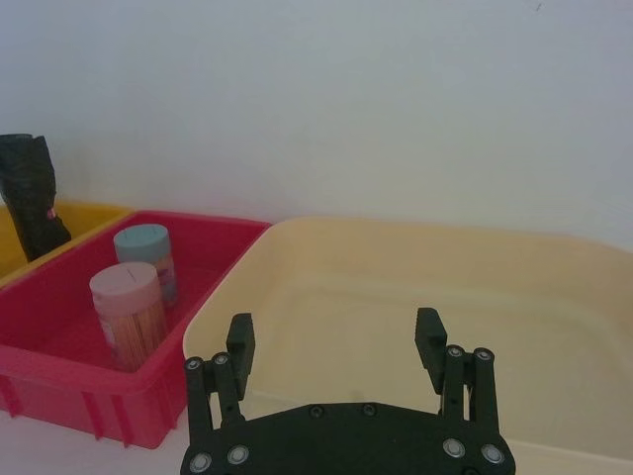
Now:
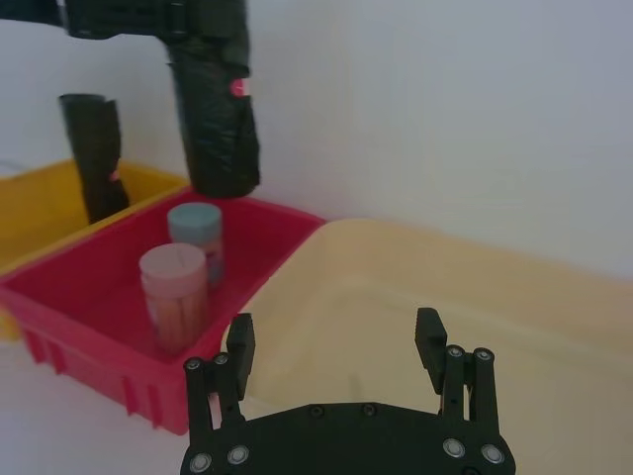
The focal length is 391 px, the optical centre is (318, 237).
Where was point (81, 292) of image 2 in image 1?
[31, 330]
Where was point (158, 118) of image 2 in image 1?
[91, 149]
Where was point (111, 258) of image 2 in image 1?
[59, 292]
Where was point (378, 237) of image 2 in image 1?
[322, 231]
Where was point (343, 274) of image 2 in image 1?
[296, 272]
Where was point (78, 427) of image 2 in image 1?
[44, 460]
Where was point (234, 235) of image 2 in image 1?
[184, 252]
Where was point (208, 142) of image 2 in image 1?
moved
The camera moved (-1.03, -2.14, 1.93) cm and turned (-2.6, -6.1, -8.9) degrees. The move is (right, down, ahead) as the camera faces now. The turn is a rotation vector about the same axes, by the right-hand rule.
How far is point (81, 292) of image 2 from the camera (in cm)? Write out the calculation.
Same point in image 1: (31, 330)
Lens distortion: small
Corrected for the turn = (31, 330) rotated by (2.6, 6.1, 8.9) degrees = (84, 267)
Shift in y = 267 - 292 = -25 px
Pixels from centre = 267 - 237 = 30 px
Depth = (focal length * move down - pixels from centre * move ahead) / shift = (391 * (-2.14) - 30 * 1.93) / (-25) = (-836.74 - 57.9) / (-25) = -894.64 / (-25) = 35.8 cm
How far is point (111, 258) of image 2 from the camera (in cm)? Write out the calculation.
Same point in image 1: (59, 292)
Lens distortion: small
Corrected for the turn = (59, 292) rotated by (2.6, 6.1, 8.9) degrees = (112, 236)
Shift in y = 236 - 258 = -22 px
Pixels from centre = 236 - 237 = -1 px
Depth = (focal length * move down - pixels from centre * move ahead) / shift = (391 * (-2.14) - (-1) * 1.93) / (-22) = (-836.74 - (-1.93)) / (-22) = -834.81 / (-22) = 37.9 cm
